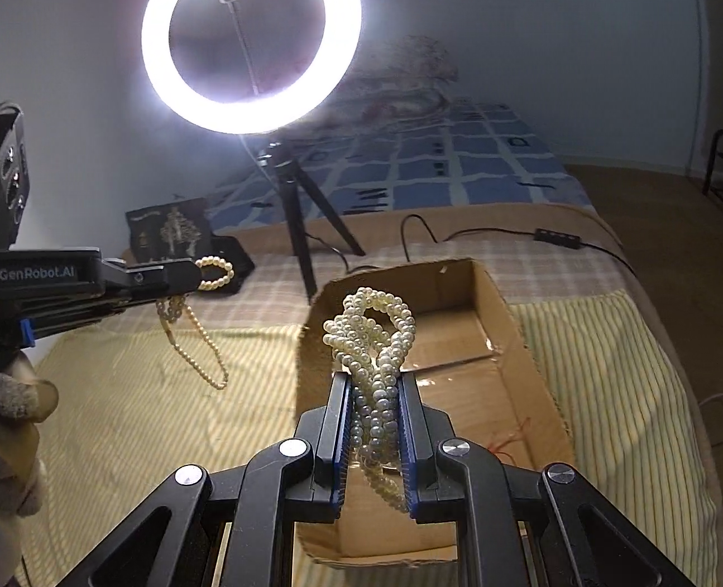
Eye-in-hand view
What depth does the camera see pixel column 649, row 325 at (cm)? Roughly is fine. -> That's 29 cm.
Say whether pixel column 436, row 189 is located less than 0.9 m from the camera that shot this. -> yes
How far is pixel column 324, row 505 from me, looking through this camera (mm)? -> Looks like 63 mm.
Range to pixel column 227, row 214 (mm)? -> I'd estimate 771 mm.
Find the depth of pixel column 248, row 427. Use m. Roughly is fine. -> Around 0.30 m.
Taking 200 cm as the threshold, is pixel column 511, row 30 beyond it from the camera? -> no
